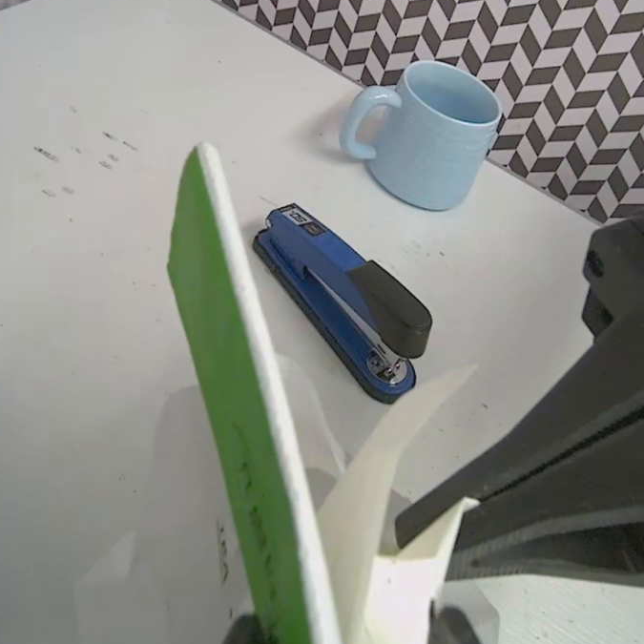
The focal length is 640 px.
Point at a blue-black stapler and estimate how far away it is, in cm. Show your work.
Pixel: (373, 320)
Opposite edges: (313, 321), (382, 267)
Span in the image = √((382 - 313)² + (321 - 267)²) = 88 px
Physical span ≈ 5.8 cm
Depth = focal length × physical span / span in the image = 640 × 5.8 / 88 = 42.2 cm
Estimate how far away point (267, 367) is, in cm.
8.8
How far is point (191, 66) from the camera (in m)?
0.634
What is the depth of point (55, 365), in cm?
37.6
